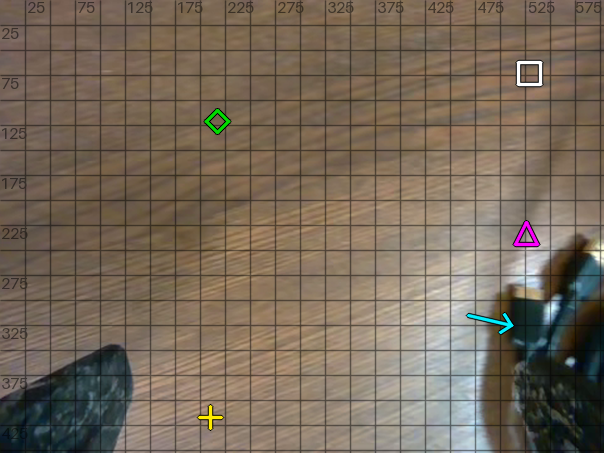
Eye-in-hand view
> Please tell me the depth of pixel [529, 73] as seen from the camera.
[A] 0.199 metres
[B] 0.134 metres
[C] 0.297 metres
[A] 0.199 metres
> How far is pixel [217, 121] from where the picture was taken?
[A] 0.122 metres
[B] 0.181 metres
[B] 0.181 metres
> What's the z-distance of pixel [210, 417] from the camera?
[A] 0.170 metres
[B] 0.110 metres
[A] 0.170 metres
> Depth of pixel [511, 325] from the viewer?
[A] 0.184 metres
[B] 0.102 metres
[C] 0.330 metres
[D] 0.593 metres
[A] 0.184 metres
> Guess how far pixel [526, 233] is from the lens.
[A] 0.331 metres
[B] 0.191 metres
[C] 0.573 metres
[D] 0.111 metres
[B] 0.191 metres
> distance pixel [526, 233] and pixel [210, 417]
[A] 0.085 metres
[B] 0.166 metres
[B] 0.166 metres
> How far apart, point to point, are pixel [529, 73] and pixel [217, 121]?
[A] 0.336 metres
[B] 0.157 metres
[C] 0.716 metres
[B] 0.157 metres
